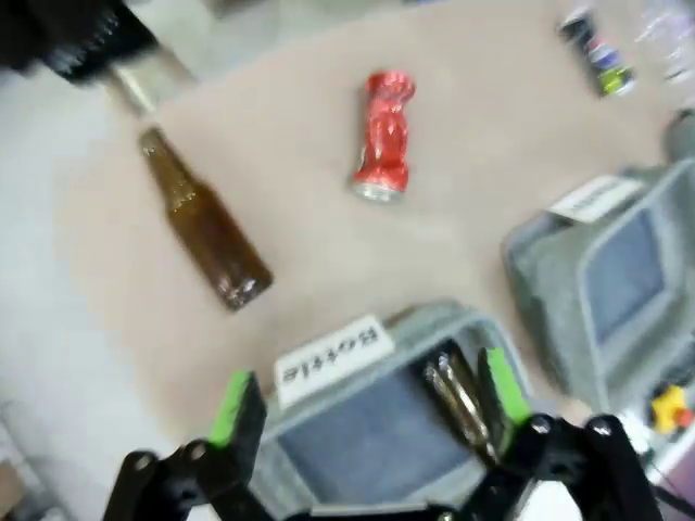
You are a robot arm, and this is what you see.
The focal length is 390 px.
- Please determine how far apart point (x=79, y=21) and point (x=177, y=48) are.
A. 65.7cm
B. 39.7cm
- A
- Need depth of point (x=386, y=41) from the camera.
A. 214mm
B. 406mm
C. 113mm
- B
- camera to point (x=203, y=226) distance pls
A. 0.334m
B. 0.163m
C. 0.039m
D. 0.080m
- A
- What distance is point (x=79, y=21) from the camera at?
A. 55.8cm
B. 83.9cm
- A
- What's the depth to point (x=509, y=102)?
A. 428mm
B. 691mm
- A
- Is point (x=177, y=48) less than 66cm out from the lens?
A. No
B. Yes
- A
